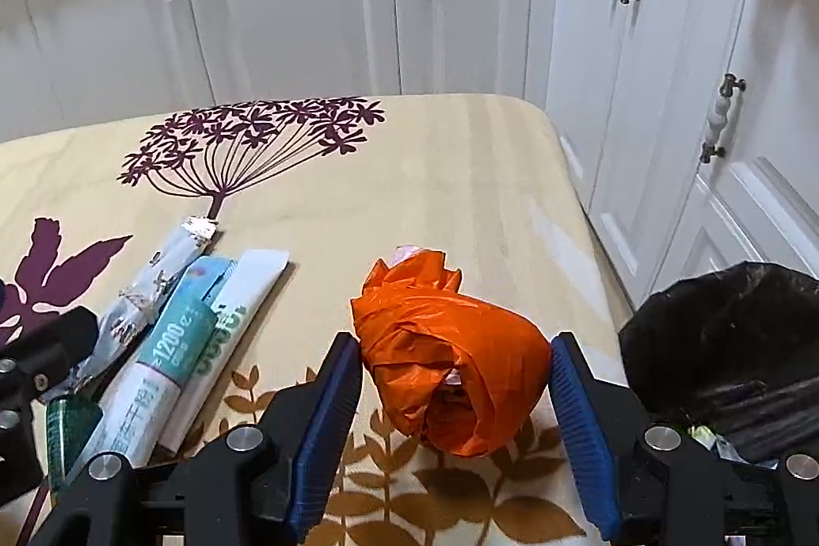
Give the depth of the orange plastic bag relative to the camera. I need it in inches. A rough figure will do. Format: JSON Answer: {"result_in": 4}
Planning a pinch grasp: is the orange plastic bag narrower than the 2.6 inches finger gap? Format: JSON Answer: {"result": true}
